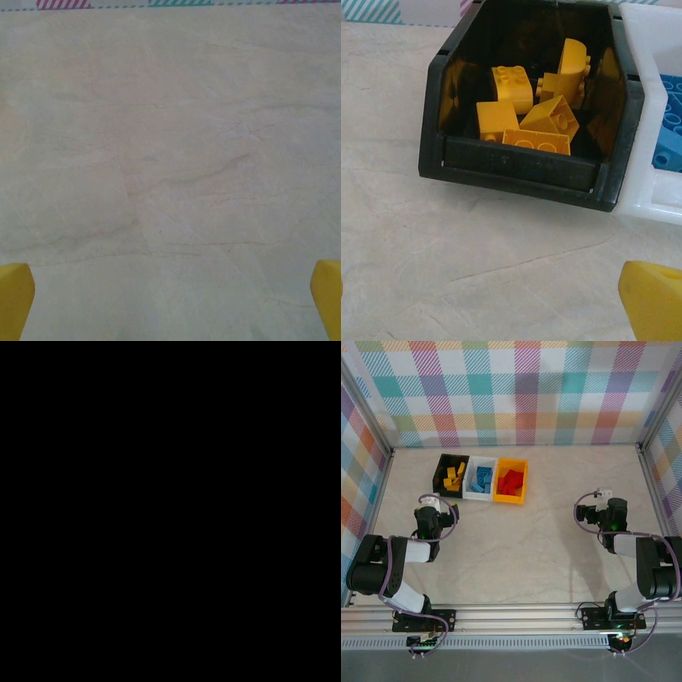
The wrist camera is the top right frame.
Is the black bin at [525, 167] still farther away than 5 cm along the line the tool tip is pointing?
Yes.
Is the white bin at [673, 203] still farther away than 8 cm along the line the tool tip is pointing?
No.
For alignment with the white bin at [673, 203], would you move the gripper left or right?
My answer: right.
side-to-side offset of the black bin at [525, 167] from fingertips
About 2.8 cm right, I think.
